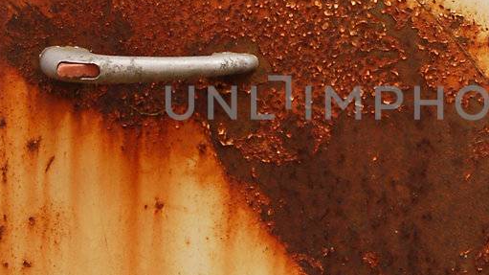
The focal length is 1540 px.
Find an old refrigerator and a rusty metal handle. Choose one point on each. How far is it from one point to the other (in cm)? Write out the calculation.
Old refrigerator: at (413, 35), depth ≈ 119.0 cm
Rusty metal handle: at (141, 66), depth ≈ 114.9 cm
Offset across the image ≈ 20.5 cm
Depth offset = 119.0 − 114.9 = 4.1 cm
Straight-line distance = √(offset across the image² + depth offset²) = √(20.5² + 4.1²) = 20.9 cm
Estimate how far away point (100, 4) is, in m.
1.180
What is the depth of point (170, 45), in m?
1.181
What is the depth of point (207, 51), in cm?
118.2
